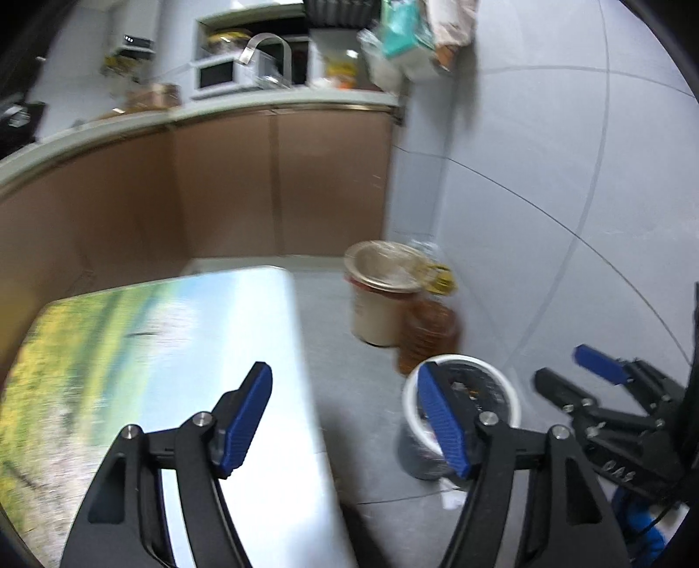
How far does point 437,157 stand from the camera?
2.531ft

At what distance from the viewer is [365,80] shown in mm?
1073

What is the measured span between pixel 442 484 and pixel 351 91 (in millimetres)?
1239

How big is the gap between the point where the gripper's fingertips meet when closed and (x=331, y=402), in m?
0.656

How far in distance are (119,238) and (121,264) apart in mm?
83

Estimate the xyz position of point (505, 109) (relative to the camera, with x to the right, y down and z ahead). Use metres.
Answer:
(0.362, -0.420, 0.421)

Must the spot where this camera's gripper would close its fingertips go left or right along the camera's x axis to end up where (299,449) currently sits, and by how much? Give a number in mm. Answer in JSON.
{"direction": "left", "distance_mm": 41}

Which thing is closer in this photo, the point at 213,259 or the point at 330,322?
the point at 330,322

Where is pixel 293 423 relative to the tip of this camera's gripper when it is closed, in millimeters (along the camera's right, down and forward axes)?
(-49, 87, 98)

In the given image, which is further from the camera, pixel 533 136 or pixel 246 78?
pixel 246 78

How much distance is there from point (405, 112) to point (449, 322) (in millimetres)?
681

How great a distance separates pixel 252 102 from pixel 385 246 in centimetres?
73.0

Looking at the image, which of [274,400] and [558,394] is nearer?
[558,394]

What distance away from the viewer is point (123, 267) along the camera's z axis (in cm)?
63.4

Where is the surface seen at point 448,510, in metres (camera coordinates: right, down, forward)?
(0.251, 0.529, 0.462)

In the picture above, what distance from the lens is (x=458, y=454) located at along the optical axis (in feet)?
0.214

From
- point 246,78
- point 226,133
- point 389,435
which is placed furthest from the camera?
point 246,78

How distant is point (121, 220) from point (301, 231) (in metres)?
0.723

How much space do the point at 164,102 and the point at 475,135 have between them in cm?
146.6

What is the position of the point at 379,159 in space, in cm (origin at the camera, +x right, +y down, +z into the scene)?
(12.7, -51.5, 93.1)

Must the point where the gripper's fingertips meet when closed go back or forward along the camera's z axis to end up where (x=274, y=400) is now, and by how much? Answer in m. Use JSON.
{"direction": "forward", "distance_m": 0.116}

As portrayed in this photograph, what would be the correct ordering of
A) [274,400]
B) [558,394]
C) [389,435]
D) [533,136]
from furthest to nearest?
[389,435] > [533,136] > [274,400] > [558,394]

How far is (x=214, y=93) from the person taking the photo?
1056 mm

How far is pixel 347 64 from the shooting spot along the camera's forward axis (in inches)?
40.09

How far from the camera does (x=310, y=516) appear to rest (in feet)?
0.523

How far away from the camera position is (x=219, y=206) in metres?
1.001

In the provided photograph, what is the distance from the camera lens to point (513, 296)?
0.489 m
